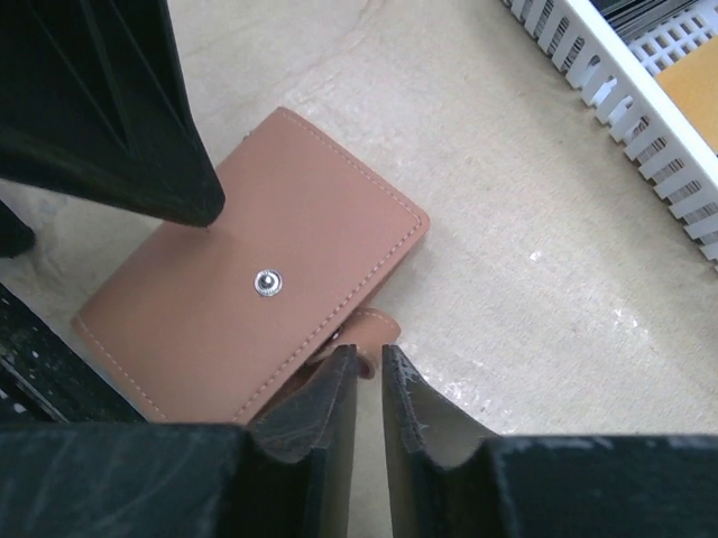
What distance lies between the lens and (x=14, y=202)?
0.625ft

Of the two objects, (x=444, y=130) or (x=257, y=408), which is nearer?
(x=257, y=408)

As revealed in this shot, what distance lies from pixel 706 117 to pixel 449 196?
0.093m

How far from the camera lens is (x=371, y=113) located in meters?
0.200

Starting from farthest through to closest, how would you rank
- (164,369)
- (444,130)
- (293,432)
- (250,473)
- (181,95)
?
(444,130), (164,369), (181,95), (293,432), (250,473)

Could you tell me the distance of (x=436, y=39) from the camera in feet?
0.682

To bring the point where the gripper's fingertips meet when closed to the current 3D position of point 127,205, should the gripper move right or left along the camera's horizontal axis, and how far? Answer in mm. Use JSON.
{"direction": "left", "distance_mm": 58}

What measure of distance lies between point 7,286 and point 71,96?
11.6 cm

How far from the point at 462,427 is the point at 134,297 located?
0.118 m

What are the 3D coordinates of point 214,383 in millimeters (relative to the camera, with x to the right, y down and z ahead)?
(-43, 35, 147)

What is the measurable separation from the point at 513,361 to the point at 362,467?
6.6 cm

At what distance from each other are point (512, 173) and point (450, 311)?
2.44 inches

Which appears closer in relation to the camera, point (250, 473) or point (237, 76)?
point (250, 473)

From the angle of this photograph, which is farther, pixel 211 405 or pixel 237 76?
pixel 237 76

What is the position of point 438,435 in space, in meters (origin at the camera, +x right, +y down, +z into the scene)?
(0.013, 0.027, 0.078)

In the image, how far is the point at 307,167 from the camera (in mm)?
169

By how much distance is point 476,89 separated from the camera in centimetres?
20.3

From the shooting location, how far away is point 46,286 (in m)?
0.183

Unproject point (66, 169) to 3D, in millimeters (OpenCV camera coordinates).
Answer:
(-57, -19, 96)

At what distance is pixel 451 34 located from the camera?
0.209 meters

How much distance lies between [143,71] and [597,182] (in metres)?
0.166

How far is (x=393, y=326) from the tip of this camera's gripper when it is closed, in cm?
2.5

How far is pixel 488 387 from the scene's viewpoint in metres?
0.174

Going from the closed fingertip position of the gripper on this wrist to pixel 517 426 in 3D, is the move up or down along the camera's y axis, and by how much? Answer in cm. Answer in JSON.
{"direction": "down", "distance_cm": 2.8}

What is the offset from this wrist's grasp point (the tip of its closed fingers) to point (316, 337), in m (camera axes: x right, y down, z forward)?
(-0.016, -0.007, 0.003)

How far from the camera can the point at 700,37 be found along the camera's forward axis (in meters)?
0.205

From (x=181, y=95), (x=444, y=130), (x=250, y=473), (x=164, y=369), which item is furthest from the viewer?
(x=444, y=130)
